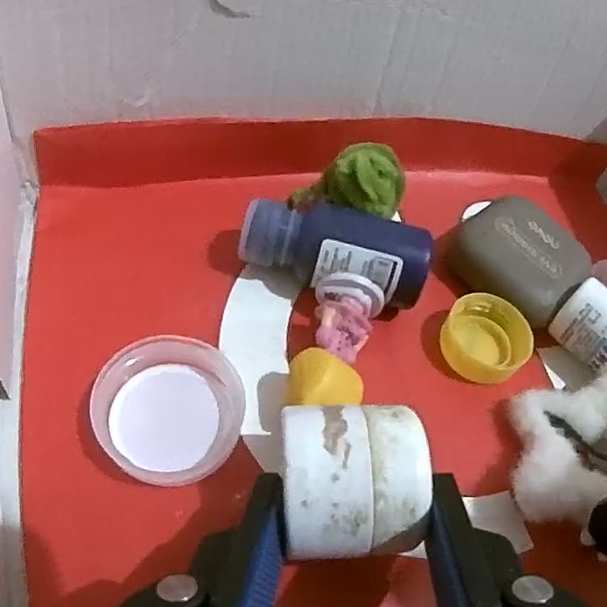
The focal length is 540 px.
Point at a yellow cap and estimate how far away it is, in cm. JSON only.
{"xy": [488, 341], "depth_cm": 17.5}
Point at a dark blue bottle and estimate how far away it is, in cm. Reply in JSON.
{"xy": [319, 242], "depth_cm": 15.6}
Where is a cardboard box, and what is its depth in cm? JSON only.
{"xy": [125, 10], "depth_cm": 13.2}
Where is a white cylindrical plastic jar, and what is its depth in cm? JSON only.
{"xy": [596, 325], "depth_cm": 16.6}
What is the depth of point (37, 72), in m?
0.136
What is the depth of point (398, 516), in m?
0.101
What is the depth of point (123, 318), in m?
0.154
